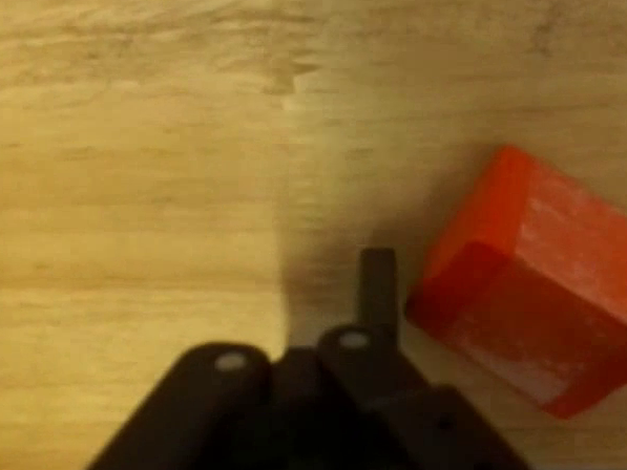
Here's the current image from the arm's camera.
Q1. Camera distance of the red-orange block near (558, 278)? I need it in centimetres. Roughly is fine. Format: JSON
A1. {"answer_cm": 13}

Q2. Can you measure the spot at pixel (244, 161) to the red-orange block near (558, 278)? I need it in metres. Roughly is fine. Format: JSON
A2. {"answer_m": 0.07}

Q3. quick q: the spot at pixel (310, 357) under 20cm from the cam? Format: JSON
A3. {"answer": true}

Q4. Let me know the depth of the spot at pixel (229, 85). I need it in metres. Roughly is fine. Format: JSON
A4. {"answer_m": 0.17}

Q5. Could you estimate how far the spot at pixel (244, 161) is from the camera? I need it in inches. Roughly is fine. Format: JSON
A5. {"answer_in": 7}

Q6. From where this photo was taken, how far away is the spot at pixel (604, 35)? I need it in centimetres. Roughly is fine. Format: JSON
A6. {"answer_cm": 15}

